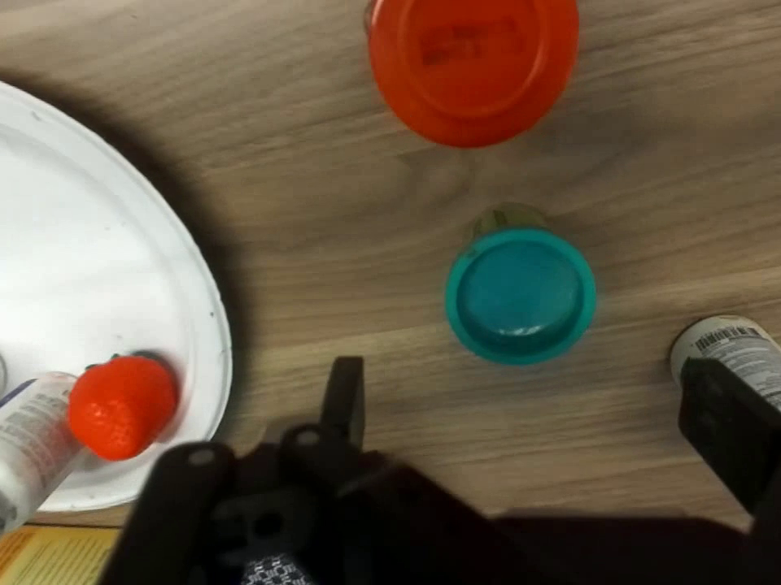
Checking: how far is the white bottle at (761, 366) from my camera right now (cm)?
22 centimeters

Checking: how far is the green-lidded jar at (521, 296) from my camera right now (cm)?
21 centimeters

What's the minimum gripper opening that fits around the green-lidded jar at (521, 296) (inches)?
2 inches

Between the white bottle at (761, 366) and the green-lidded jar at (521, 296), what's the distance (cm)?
9 centimeters

